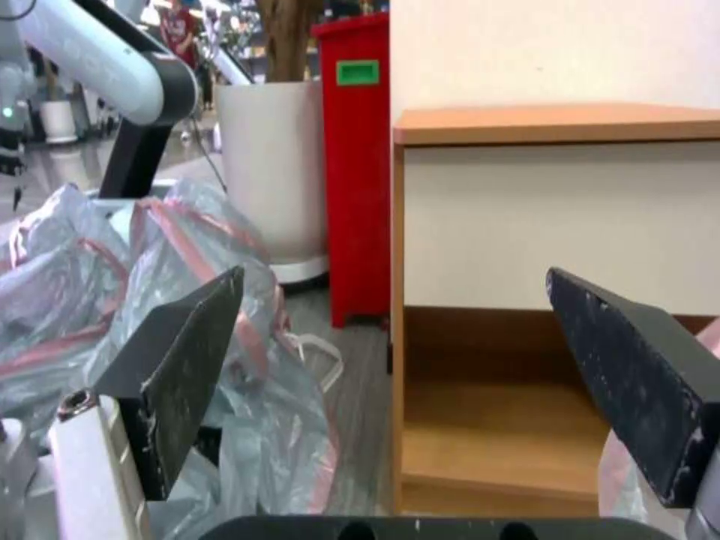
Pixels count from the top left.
Question: What's the camera depth reading for the point at [325, 238]? Use cm.
Answer: 114.7 centimeters.

Question: The point at [474, 305] or the point at [424, 444], farther from camera?
Answer: The point at [424, 444].

Question: The point at [152, 219] — depth? Use cm.
Answer: 62.0 centimeters.

Question: Tell me the distance from the camera to the point at [694, 472]. Use cm.
Answer: 7.2 centimeters.

